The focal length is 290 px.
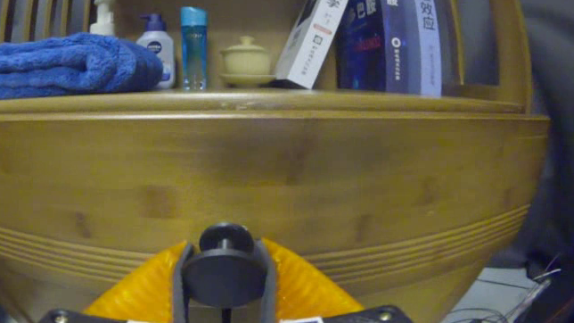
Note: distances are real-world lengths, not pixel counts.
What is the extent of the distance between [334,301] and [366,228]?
0.303 feet

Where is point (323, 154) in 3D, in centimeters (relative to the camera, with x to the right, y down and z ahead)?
(2.1, -0.4, 16.4)

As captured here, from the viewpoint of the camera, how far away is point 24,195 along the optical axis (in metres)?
0.13

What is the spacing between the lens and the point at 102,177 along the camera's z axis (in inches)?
5.47

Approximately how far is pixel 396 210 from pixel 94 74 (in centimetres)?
24.6

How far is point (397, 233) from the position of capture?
0.620 ft

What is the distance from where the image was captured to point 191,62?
0.38 metres

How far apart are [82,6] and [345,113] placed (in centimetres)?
50.1

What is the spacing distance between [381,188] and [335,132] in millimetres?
52

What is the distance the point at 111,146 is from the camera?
138 millimetres

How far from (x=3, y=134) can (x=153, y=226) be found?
0.12 metres

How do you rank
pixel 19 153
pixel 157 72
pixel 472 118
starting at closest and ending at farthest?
pixel 19 153 → pixel 472 118 → pixel 157 72

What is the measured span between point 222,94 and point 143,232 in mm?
100

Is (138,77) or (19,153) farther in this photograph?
(138,77)

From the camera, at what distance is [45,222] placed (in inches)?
5.27

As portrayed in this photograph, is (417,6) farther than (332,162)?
Yes

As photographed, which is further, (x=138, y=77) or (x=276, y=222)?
(x=138, y=77)

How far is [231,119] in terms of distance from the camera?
149mm

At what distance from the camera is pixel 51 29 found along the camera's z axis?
269 mm

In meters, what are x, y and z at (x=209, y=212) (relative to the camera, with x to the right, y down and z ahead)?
(-0.041, 0.033, 0.152)

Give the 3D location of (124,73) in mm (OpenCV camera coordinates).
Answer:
(-125, -78, 192)

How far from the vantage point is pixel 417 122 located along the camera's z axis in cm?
17.4

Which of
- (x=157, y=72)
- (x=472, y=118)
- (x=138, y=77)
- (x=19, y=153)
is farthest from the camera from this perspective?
(x=157, y=72)
